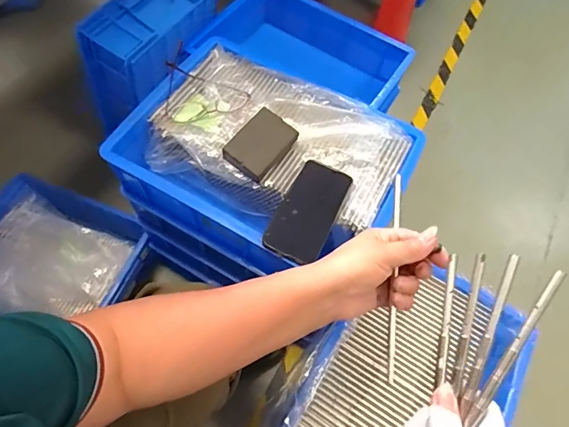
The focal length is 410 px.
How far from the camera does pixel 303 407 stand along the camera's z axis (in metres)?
0.625

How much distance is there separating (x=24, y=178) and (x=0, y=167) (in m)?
0.436

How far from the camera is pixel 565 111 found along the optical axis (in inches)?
54.53

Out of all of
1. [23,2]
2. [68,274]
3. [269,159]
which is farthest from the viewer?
[23,2]

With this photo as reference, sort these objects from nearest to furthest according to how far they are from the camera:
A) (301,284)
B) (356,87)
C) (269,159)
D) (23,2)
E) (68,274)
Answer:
1. (301,284)
2. (269,159)
3. (68,274)
4. (356,87)
5. (23,2)

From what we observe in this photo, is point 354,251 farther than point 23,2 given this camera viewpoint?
No

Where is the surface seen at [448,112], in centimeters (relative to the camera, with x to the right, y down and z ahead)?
(48.7, -30.2, 122.4)

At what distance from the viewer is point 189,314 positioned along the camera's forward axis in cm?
34.3

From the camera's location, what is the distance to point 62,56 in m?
1.198

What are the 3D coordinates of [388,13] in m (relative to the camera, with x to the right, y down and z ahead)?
(0.260, -0.503, 1.028)

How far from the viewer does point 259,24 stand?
0.974m

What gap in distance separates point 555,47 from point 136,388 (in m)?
1.885

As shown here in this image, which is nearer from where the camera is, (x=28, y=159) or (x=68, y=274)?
(x=68, y=274)

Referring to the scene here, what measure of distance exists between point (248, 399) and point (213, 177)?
0.476 meters

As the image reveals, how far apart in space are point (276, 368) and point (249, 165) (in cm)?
46.9

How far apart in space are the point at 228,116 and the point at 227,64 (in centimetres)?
10.8

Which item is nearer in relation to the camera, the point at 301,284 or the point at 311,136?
the point at 301,284

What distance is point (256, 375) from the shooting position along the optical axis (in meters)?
0.842

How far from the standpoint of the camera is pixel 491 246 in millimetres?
1105

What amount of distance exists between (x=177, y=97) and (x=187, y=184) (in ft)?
0.459

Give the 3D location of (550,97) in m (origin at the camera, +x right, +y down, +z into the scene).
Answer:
(0.914, -0.398, 1.421)

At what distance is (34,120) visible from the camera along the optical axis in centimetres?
116.2

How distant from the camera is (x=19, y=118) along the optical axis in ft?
3.746
